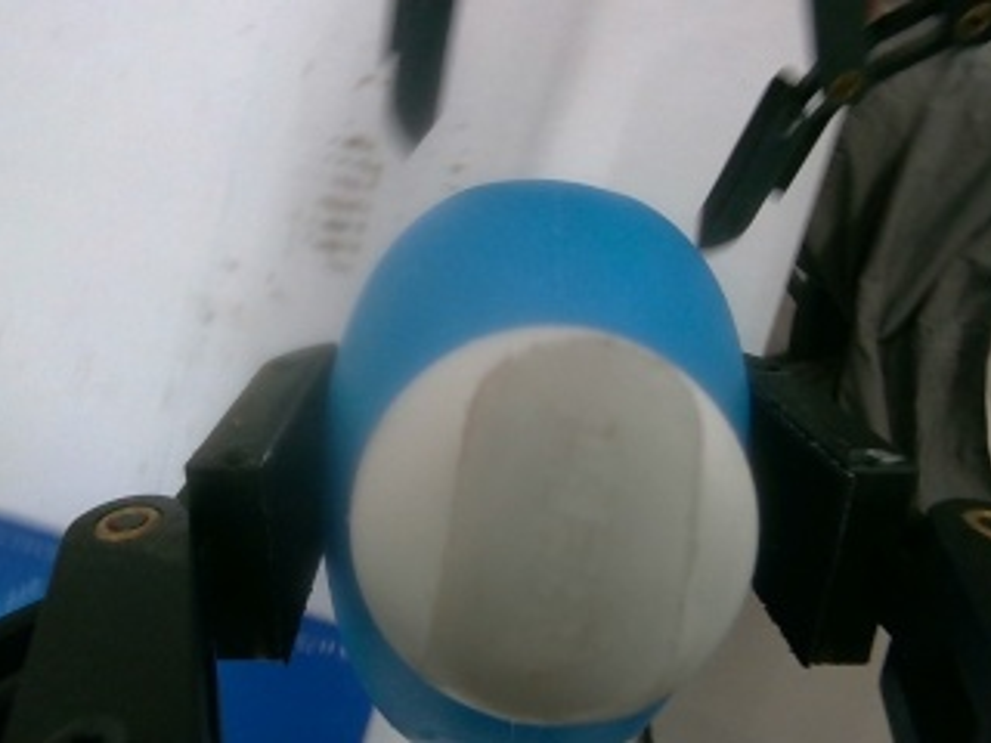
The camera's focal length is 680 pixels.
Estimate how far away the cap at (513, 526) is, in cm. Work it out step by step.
Actual size ≈ 4.2 cm
Edge pixels: (351, 526), (754, 526)
Apparent size = 754 - 351 = 403 px
Distance from the camera = focal length × actual size / apparent size = 680 × 4.2 / 403 = 7.1 cm
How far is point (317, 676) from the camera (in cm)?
33.1
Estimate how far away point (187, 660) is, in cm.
5.4
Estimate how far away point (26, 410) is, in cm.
38.1
